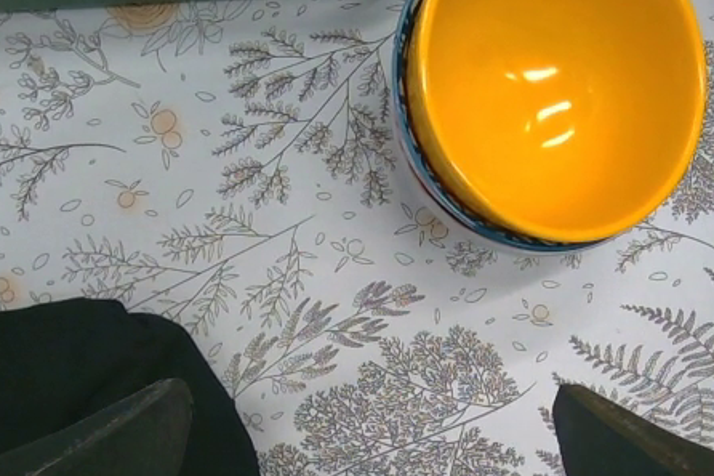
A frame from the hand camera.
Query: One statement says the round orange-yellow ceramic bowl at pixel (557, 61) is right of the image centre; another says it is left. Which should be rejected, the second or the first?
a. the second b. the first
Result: a
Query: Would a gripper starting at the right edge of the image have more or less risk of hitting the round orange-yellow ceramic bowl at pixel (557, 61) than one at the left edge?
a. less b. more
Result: b
